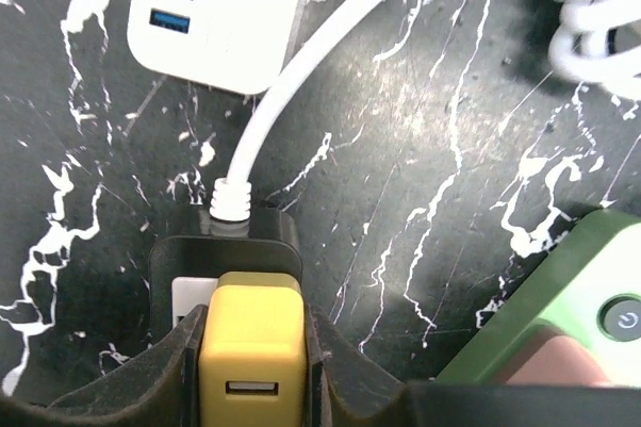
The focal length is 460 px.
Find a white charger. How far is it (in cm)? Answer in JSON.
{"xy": [212, 37], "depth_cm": 16.7}
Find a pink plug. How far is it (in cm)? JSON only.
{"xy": [554, 361], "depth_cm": 14.4}
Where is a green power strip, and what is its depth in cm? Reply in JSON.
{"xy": [618, 309], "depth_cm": 15.6}
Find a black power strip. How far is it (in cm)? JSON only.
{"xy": [226, 256], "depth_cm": 14.3}
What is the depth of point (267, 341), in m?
0.110
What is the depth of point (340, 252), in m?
0.191
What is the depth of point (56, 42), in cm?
17.1
